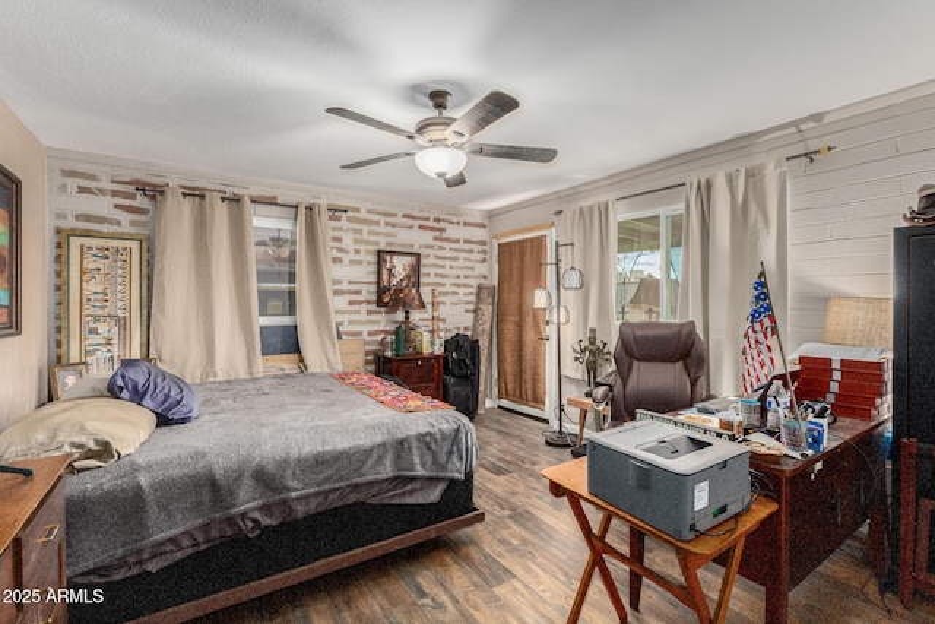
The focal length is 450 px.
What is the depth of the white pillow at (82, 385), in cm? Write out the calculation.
Edge pixels: (60, 399), (109, 393)
True span ≈ 25.4 cm
Apparent span = √((109 − 60)² + (399 − 393)²) = 49 px
Depth = focal length × true span ÷ apparent span = 450 × 25.4 ÷ 49 = 233.3 cm
